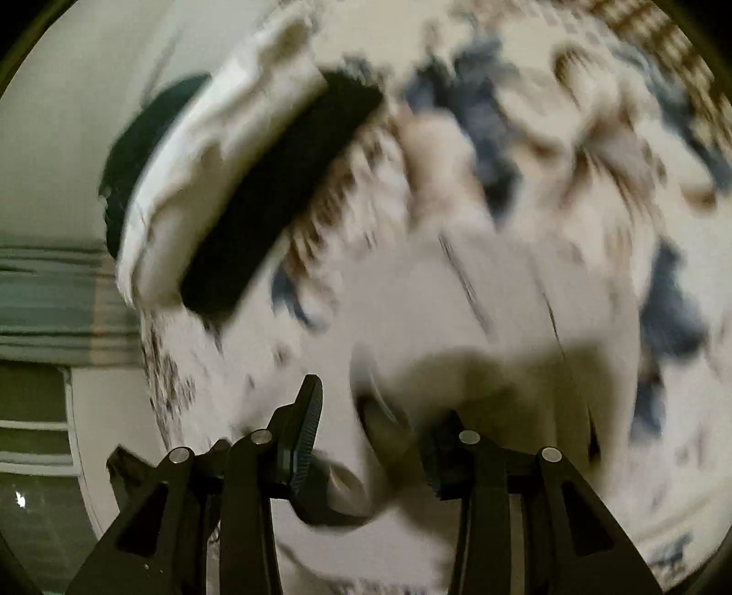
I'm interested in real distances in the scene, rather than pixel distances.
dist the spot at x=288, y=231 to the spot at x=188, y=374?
44.9 cm

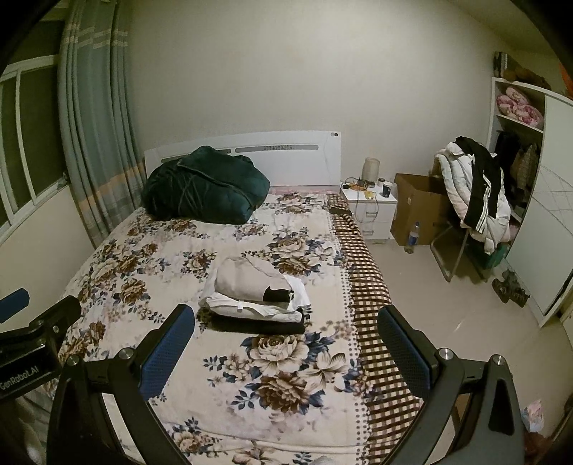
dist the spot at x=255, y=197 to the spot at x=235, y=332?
95.9 cm

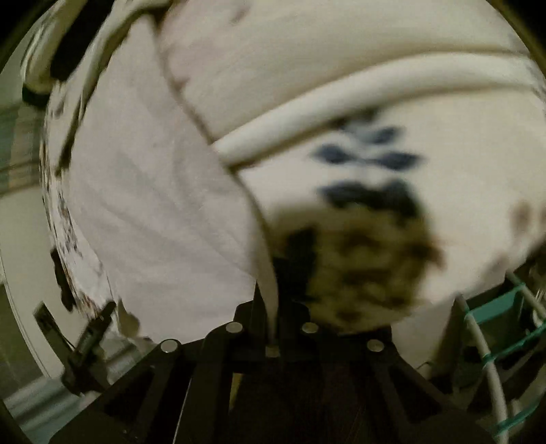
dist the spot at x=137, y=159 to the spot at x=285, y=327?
13.2 cm

